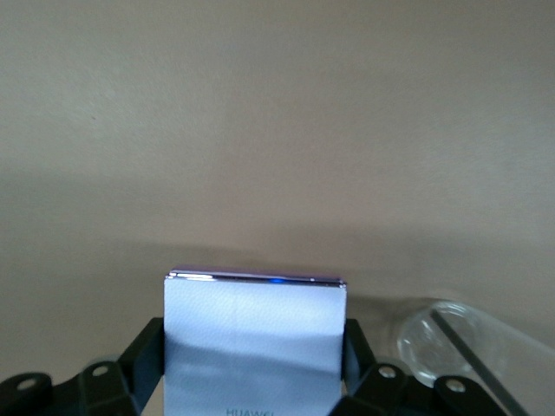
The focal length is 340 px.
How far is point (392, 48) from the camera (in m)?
0.207
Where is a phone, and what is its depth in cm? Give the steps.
Pixel: (255, 337)
Endpoints: (165, 341), (342, 341)
Span in pixels = 342 - 165 = 177 px
Physical span ≈ 7.2 cm
Distance from the camera = focal length × physical span / span in pixels = 340 × 7.2 / 177 = 13.8 cm
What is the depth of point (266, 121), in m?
0.211
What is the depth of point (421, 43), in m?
0.206
